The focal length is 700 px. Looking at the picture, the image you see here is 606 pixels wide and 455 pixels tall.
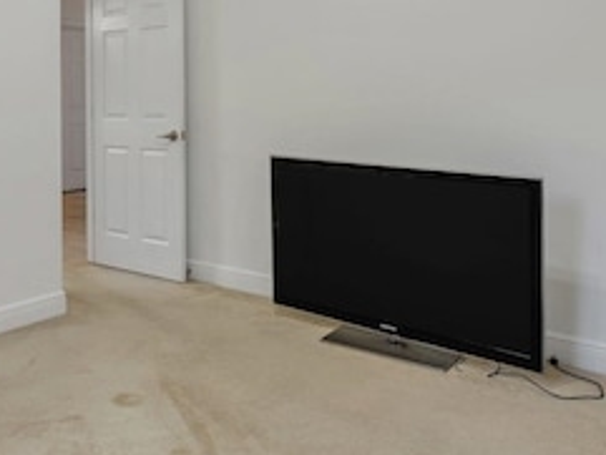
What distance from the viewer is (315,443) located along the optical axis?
2.60 m

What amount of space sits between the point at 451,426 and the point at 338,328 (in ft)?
3.59

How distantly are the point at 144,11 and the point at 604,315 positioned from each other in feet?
9.76

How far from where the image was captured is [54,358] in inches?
124

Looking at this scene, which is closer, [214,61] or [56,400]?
[56,400]

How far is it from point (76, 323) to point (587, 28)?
109 inches

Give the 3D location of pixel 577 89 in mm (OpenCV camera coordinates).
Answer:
(1144, -619, 3247)

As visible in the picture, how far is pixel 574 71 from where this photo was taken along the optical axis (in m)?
3.24

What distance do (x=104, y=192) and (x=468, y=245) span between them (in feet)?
8.31

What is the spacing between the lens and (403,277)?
134 inches

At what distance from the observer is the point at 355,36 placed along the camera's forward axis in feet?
12.3

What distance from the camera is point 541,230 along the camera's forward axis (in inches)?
121

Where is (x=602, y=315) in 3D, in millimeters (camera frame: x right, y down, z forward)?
(1219, 335, 3383)

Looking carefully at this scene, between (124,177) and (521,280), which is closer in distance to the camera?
(521,280)

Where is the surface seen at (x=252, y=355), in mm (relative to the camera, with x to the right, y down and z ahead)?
(-258, 567, 3363)

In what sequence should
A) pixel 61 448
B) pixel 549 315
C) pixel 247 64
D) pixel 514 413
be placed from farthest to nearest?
pixel 247 64
pixel 549 315
pixel 514 413
pixel 61 448

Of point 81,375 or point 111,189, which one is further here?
point 111,189

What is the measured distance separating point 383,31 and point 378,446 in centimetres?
204

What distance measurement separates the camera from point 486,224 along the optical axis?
3156 mm

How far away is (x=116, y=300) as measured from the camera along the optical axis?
405 cm

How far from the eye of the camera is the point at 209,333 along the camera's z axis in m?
3.61

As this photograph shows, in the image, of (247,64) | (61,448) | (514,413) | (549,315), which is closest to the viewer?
(61,448)

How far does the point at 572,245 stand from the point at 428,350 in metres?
0.79
